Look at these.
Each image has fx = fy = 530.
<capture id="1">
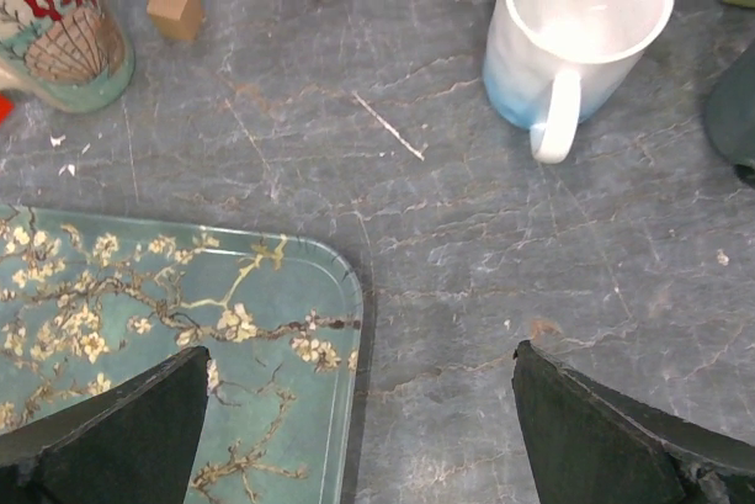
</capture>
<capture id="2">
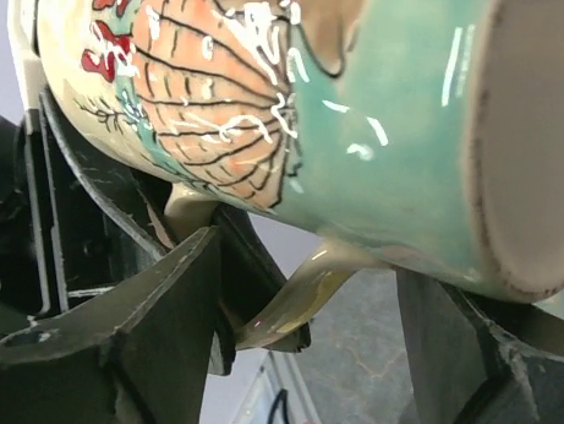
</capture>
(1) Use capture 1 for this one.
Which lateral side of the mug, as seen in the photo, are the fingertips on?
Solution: right
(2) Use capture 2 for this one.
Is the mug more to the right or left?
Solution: right
